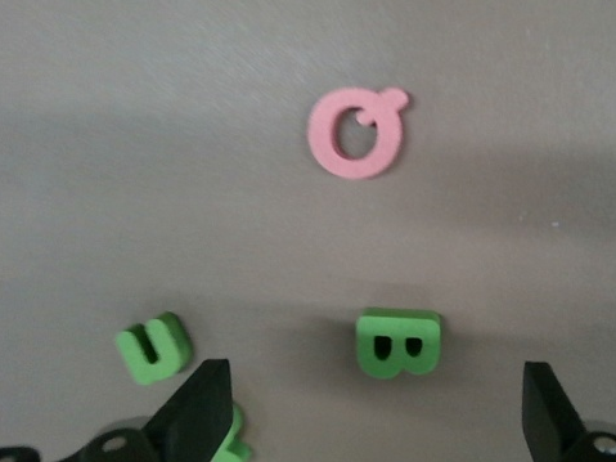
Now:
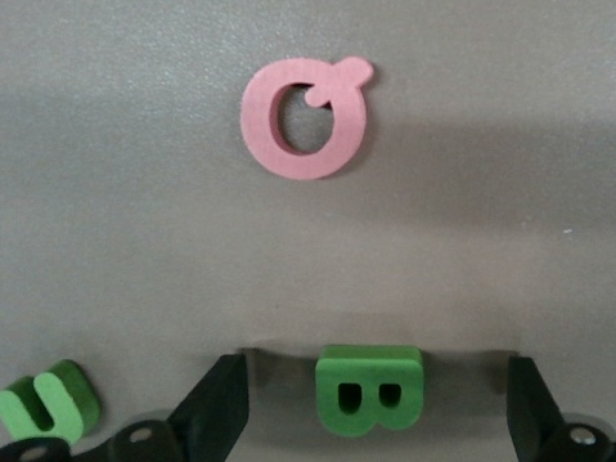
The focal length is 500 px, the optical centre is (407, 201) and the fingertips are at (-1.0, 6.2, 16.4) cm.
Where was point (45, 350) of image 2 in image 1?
[152, 304]
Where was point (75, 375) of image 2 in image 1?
[175, 322]
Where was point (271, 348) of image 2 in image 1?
[323, 307]
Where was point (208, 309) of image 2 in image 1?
[276, 276]
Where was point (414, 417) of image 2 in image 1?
[432, 365]
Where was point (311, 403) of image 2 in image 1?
[353, 350]
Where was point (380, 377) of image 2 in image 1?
[406, 332]
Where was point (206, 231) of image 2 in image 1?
[277, 216]
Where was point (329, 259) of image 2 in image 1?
[371, 240]
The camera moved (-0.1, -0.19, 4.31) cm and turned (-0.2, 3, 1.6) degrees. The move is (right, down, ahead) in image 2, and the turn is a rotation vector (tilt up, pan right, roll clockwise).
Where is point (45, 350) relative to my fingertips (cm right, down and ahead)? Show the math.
In image 1: (152, 304)
Lens distortion: small
Corrected for the turn = (152, 304) rotated by (0.2, -3, -1.6) degrees = (121, 313)
Disparity in x = 121 - 45 = 76 px
Pixels from centre = 121 - 407 = -286 px
Depth = (focal length * move right - pixels from centre * move ahead) / disparity = (500 * (-0.1) - (-286) * 4.31) / 76 = (-50 - (-1232.66)) / 76 = 1182.66 / 76 = 15.6 cm
Right of the camera ~ -11.5 cm
Down from the camera ~ 4.7 cm
Offset = (right, down, depth) - fingertips = (-11.5, 4.7, 15.6) - (-1.0, 6.2, 16.4) = (-10.5, -1.5, -0.8) cm
Between the fingers? no
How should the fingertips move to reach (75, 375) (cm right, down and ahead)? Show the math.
In image 1: (175, 322)
Lens distortion: small
Corrected for the turn = (175, 322) rotated by (0.2, -3, -1.6) degrees = (146, 330)
Disparity in x = 146 - 75 = 71 px
Pixels from centre = 146 - 407 = -261 px
Depth = (focal length * move right - pixels from centre * move ahead) / disparity = (500 * (-0.1) - (-261) * 4.31) / 71 = (-50 - (-1124.91)) / 71 = 1074.91 / 71 = 15.1 cm
Right of the camera ~ -10.2 cm
Down from the camera ~ 5.3 cm
Offset = (right, down, depth) - fingertips = (-10.2, 5.3, 15.1) - (-1.0, 6.2, 16.4) = (-9.2, -0.9, -1.3) cm
Between the fingers? no
